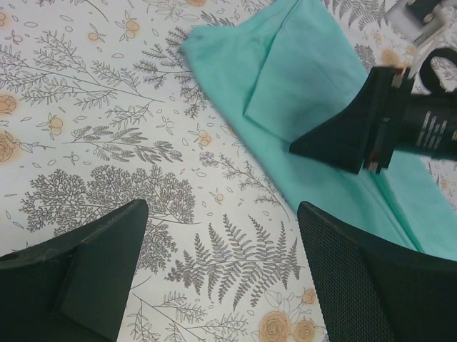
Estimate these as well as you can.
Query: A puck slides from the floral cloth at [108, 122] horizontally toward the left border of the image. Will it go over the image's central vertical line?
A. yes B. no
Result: B
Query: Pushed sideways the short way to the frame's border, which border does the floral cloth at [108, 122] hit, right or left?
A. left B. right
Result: A
